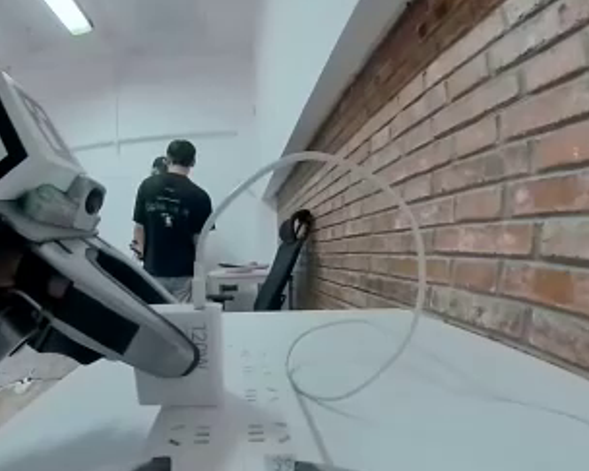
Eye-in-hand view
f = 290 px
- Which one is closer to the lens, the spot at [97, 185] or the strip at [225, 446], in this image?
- the strip at [225, 446]
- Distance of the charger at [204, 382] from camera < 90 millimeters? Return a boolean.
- false
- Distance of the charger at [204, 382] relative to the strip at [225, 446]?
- 44 millimeters
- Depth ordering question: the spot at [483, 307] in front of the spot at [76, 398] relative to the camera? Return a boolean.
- false
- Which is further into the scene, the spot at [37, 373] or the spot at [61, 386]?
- the spot at [37, 373]
